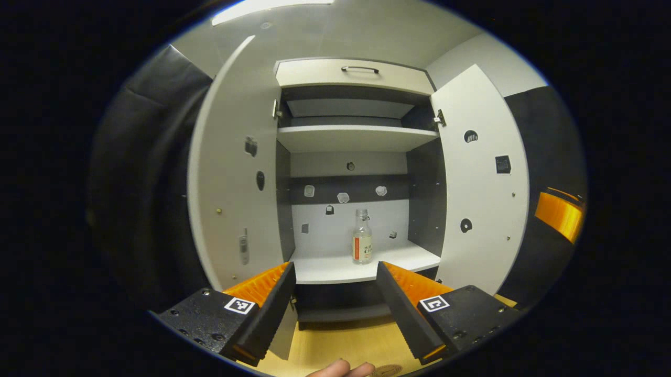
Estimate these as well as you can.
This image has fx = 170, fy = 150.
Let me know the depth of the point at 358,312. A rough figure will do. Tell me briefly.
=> Maybe 0.41 m.
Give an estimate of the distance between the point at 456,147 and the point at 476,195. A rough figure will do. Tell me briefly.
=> Around 0.15 m, point to point.
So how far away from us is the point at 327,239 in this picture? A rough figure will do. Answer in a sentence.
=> The camera is 0.64 m from the point at 327,239.
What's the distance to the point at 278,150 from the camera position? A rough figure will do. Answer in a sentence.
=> That's 0.46 m.
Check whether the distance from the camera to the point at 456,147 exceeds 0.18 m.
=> yes
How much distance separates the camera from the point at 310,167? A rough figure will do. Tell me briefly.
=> 0.64 m from the camera.
